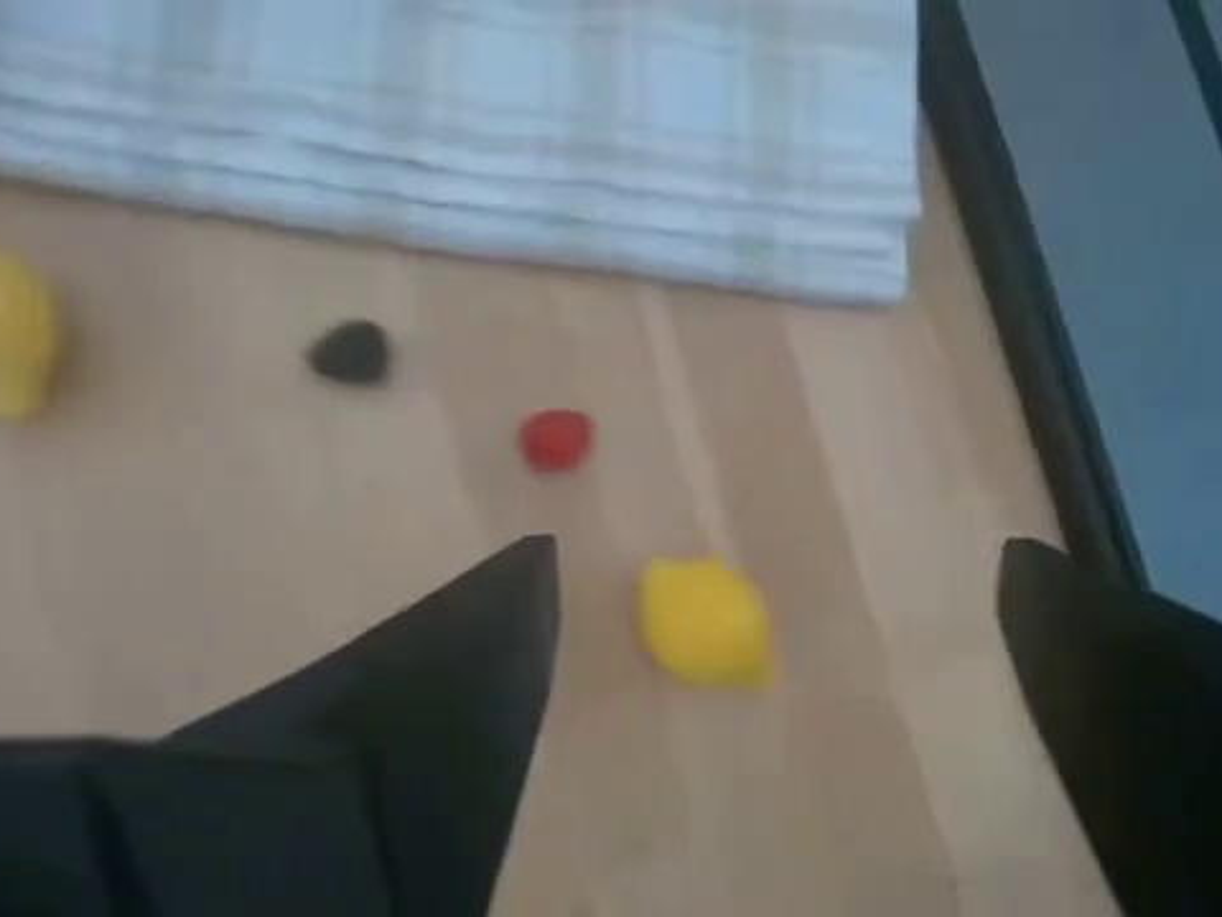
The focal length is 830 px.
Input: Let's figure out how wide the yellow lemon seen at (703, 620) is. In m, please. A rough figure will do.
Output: 0.05
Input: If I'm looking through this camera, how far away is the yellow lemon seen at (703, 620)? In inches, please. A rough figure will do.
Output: 11
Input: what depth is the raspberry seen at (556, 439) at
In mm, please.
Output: 301
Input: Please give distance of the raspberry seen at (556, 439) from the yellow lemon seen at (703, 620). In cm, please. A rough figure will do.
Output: 8
